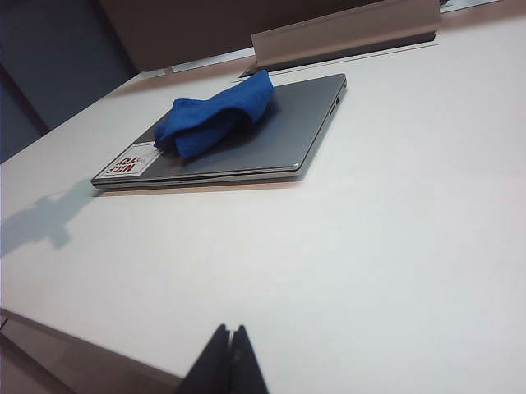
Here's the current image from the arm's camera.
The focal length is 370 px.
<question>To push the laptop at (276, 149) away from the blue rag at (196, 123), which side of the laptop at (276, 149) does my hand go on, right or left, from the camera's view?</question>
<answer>left</answer>
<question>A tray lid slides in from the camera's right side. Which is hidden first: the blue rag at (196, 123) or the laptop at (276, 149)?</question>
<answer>the laptop</answer>
